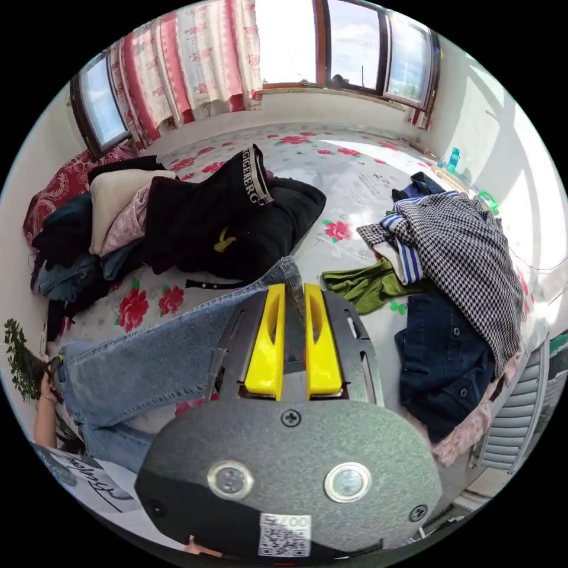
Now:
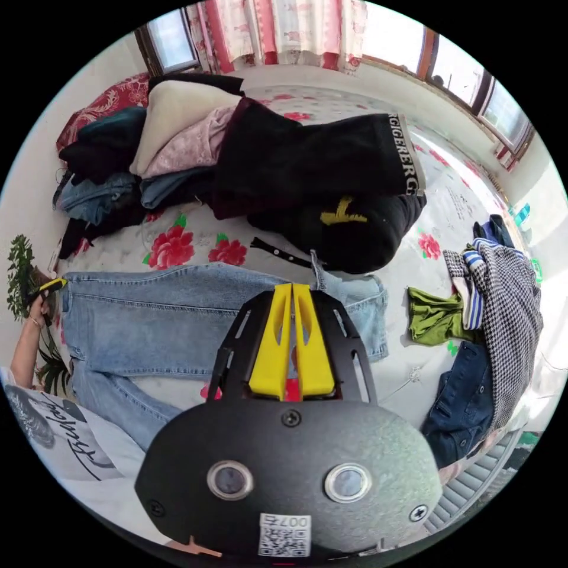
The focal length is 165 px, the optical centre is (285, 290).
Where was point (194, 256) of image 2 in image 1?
[149, 308]
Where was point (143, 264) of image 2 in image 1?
[115, 325]
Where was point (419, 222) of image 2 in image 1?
[323, 216]
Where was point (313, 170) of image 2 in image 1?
[198, 218]
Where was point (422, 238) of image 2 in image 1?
[329, 228]
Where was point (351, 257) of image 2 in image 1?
[249, 268]
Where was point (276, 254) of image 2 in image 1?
[204, 287]
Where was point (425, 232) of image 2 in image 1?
[332, 221]
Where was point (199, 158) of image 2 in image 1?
[134, 233]
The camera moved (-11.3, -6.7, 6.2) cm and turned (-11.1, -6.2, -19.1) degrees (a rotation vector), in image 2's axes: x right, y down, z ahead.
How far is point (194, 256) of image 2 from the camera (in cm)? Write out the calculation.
Same point in image 1: (149, 308)
Lens distortion: too large to triangulate
Estimated depth: about 33.4 cm
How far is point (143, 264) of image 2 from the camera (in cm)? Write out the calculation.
Same point in image 1: (115, 325)
Lens distortion: too large to triangulate
Estimated depth: about 34.0 cm
